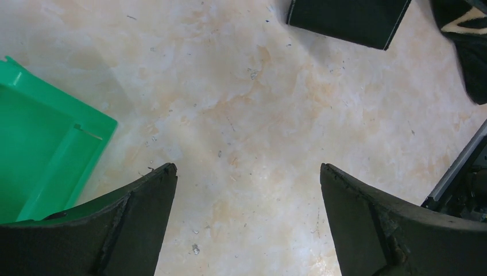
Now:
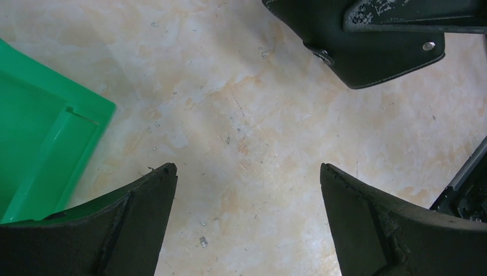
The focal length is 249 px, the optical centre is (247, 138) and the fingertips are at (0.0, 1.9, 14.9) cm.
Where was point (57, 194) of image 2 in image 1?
[63, 201]
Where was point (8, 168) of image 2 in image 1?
[17, 178]
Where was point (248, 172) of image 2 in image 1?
[238, 183]
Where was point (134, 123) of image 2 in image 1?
[133, 138]
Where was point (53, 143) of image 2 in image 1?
[61, 157]
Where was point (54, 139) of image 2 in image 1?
[62, 153]
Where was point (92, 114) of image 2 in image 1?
[96, 130]
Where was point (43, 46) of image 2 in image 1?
[53, 69]
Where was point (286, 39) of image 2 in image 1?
[273, 61]
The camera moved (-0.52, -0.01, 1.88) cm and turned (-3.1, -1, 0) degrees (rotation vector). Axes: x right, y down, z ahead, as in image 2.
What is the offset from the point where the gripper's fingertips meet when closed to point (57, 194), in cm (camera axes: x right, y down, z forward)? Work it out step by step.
Match in image 1: (63, 201)
Lens distortion: small
With the camera's turn undone = (63, 201) rotated by (3.1, 1, 0) degrees = (72, 186)
Parallax in x = 72 - 57 = 15 px
Pixels from centre = 72 - 247 = -175 px
Depth = (focal length * move right - pixels from centre * move ahead) / parallax = (249 * (-0.52) - (-175) * 1.88) / 15 = (-129.48 - (-329)) / 15 = 199.52 / 15 = 13.3 cm
Right of the camera ≈ -10.3 cm
Down from the camera ≈ 3.0 cm
From the fingertips = (right, down, depth) - fingertips = (-10.3, 3.0, 13.3) - (0.0, 1.9, 14.9) = (-10.3, 1.1, -1.6) cm
Between the fingers? no
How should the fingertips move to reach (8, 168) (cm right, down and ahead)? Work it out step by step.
Match in image 1: (17, 178)
Lens distortion: small
With the camera's turn undone = (17, 178) rotated by (3.1, 1, 0) degrees = (27, 164)
Parallax in x = 27 - 8 = 19 px
Pixels from centre = 27 - 247 = -220 px
Depth = (focal length * move right - pixels from centre * move ahead) / parallax = (249 * (-0.52) - (-220) * 1.88) / 19 = (-129.48 - (-413.6)) / 19 = 284.12 / 19 = 15.0 cm
Right of the camera ≈ -14.6 cm
Down from the camera ≈ 1.8 cm
From the fingertips = (right, down, depth) - fingertips = (-14.6, 1.8, 15.0) - (0.0, 1.9, 14.9) = (-14.6, -0.1, 0.1) cm
Between the fingers? no
